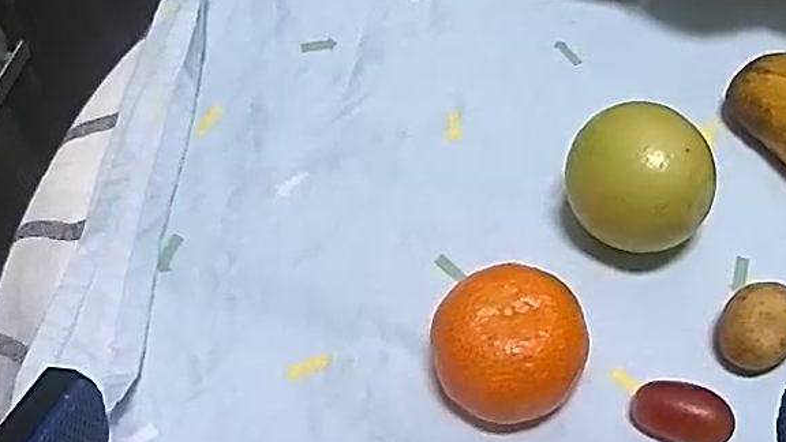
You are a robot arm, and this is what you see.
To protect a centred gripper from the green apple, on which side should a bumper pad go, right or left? right
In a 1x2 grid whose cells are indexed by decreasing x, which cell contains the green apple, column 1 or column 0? column 0
